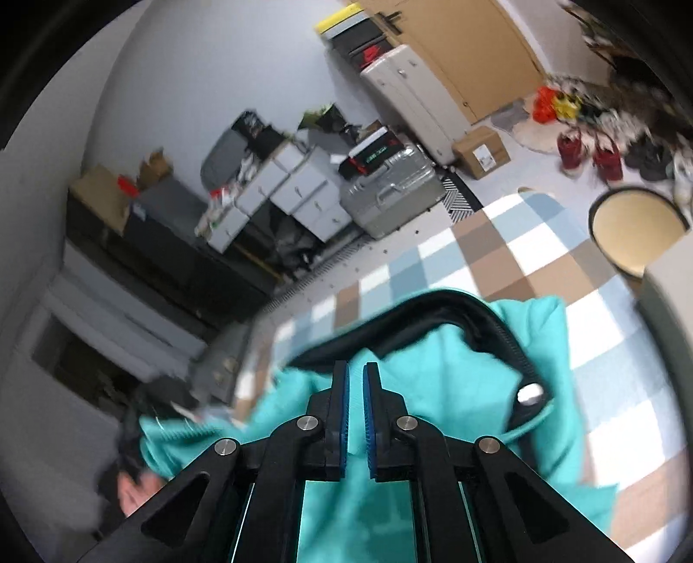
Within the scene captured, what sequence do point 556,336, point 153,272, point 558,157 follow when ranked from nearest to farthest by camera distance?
point 556,336 < point 558,157 < point 153,272

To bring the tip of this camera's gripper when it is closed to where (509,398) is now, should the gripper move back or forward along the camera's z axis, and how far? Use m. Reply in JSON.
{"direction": "forward", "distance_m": 0.024}

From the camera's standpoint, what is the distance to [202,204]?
1745 mm

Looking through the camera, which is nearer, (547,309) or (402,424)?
(402,424)

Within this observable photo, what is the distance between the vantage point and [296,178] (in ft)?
4.249

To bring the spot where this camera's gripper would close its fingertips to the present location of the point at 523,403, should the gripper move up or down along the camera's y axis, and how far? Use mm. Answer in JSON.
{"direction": "down", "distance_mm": 36}

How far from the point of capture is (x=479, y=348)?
0.633ft

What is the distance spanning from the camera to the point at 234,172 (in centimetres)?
153.9

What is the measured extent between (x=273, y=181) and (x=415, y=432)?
1477 millimetres

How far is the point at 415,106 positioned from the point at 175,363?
324.9 cm

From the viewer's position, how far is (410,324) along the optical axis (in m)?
0.241

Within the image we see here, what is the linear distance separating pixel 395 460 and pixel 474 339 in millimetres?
155

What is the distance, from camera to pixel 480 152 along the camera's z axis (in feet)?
3.051

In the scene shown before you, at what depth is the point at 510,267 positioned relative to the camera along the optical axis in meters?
0.271

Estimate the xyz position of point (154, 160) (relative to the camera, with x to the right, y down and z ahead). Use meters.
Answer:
(-1.509, -1.040, 1.379)

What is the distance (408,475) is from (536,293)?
0.800ft

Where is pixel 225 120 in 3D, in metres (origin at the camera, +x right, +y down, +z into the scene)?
(-0.864, -1.191, 1.326)

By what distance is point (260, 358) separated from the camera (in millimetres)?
567

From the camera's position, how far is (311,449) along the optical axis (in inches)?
2.80

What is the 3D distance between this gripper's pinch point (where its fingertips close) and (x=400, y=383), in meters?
0.099

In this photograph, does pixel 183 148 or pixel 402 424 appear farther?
pixel 183 148

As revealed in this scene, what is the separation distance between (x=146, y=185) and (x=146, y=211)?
38.4cm

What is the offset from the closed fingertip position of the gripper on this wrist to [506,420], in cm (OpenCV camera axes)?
(10.4, 4.8, 2.0)

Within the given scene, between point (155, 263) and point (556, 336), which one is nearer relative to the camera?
point (556, 336)

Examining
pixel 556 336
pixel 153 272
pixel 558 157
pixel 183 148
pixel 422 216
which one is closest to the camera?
pixel 556 336

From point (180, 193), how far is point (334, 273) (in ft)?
4.550

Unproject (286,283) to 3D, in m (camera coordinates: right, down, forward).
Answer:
(-0.498, -0.113, 1.906)
